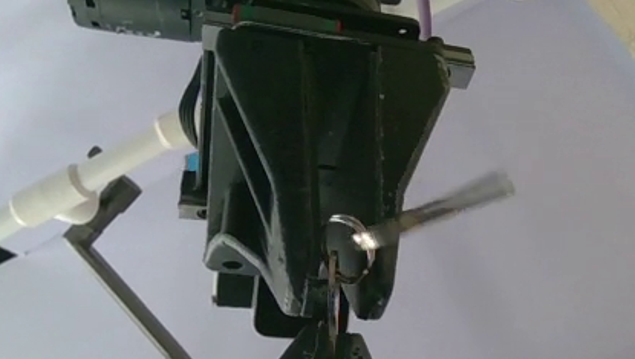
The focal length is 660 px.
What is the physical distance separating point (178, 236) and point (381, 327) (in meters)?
0.335

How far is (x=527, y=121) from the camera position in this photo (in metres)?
0.829

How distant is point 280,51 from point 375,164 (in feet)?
0.136

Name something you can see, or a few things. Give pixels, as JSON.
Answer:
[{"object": "key ring", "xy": [348, 240]}]

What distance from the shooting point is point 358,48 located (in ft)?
0.643

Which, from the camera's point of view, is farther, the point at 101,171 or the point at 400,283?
the point at 400,283

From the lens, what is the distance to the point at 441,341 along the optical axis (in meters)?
0.729

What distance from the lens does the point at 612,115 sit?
0.791 metres

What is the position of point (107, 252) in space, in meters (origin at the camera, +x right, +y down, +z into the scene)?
(-0.300, 0.107, 0.967)

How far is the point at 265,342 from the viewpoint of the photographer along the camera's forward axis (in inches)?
31.64

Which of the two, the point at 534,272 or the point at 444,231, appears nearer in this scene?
the point at 534,272

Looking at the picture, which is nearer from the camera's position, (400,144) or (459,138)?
(400,144)

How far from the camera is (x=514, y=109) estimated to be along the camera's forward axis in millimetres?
846

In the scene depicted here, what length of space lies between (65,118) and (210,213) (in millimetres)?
751

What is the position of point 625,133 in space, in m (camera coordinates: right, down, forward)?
(0.372, -0.056, 0.773)

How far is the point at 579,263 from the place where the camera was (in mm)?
715

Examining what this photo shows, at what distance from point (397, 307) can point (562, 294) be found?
19.0 cm

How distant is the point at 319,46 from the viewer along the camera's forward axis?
0.196 meters
